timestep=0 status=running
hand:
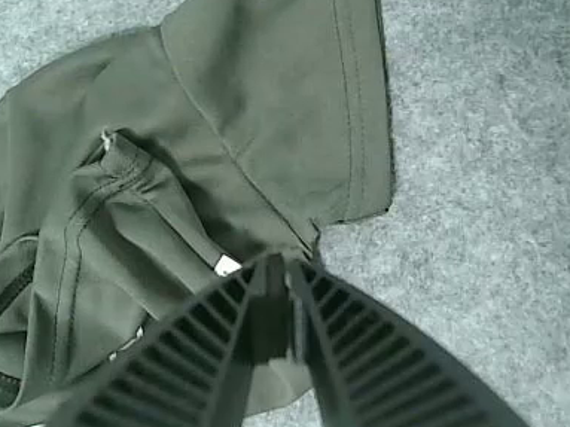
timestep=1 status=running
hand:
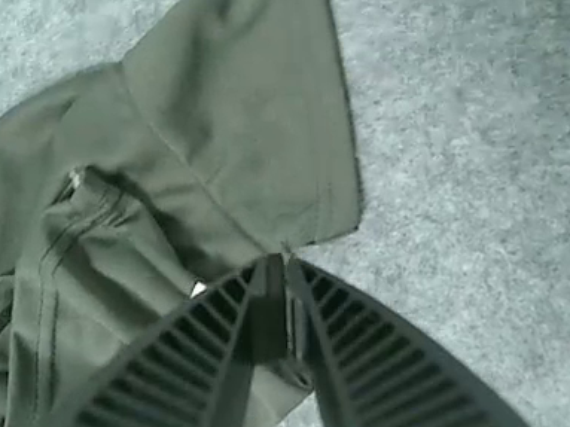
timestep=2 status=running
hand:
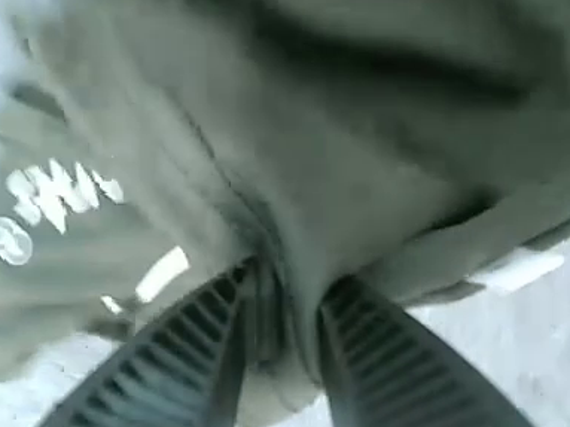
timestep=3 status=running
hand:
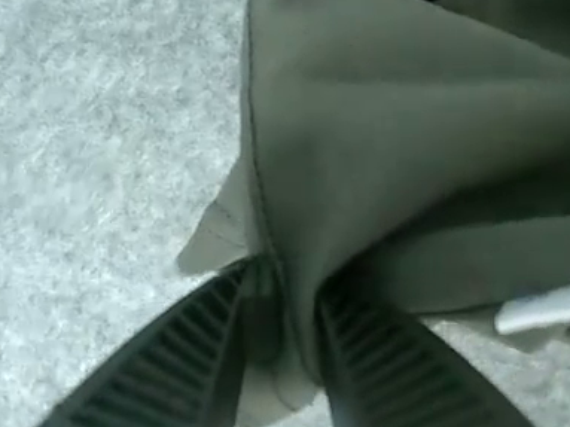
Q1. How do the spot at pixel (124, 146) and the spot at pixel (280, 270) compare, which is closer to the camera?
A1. the spot at pixel (280, 270)

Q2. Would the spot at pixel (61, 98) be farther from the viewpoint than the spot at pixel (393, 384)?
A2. yep

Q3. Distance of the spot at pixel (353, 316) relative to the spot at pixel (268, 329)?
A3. 1.8 centimetres

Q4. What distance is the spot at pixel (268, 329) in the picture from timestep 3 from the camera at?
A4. 12.5 centimetres

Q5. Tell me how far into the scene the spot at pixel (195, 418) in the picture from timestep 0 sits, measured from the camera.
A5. 9.2 centimetres

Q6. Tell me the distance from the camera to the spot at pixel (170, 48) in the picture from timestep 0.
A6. 27.7 centimetres

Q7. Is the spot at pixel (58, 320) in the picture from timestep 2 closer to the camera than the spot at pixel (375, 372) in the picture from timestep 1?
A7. nope

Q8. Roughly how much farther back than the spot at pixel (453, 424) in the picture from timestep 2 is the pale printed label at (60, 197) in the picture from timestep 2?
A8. 15.6 centimetres

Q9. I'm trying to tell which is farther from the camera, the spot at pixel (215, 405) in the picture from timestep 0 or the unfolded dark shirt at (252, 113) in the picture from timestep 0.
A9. the unfolded dark shirt at (252, 113) in the picture from timestep 0

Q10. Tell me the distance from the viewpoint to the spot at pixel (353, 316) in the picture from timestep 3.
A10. 11.5 centimetres

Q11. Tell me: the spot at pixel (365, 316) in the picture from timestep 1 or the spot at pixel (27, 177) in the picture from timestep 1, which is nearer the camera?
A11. the spot at pixel (365, 316) in the picture from timestep 1

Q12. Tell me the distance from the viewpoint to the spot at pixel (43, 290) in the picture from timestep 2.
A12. 25.9 centimetres

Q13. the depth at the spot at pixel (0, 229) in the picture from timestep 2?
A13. 26.2 centimetres

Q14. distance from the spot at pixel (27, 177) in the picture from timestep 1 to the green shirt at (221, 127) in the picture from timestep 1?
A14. 8.8 centimetres

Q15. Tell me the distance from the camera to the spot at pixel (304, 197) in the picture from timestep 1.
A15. 28.5 centimetres

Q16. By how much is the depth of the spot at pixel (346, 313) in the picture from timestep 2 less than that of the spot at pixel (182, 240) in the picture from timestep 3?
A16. 9.4 centimetres

